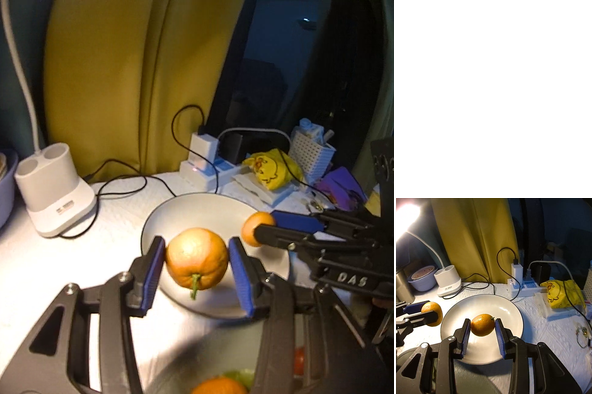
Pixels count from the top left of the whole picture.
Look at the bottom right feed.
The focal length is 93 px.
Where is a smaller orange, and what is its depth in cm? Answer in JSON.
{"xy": [482, 325], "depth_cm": 11.6}
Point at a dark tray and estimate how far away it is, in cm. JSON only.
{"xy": [468, 375], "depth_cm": 12.1}
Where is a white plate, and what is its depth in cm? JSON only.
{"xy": [507, 303], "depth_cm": 21.8}
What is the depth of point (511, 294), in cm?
26.1
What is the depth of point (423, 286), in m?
0.326
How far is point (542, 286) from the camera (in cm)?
24.2
